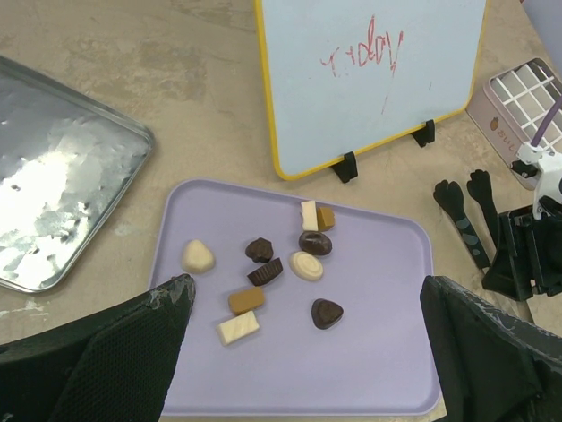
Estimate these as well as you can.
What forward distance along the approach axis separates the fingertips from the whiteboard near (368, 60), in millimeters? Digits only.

326

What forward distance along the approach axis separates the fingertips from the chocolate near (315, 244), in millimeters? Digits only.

172

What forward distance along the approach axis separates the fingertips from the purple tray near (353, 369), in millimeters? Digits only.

69

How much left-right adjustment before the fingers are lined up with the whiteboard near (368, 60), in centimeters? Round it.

right 4

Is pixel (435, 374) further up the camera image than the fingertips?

no

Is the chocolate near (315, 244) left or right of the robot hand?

left

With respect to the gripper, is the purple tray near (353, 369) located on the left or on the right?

right

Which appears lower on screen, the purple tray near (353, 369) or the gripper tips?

the purple tray near (353, 369)

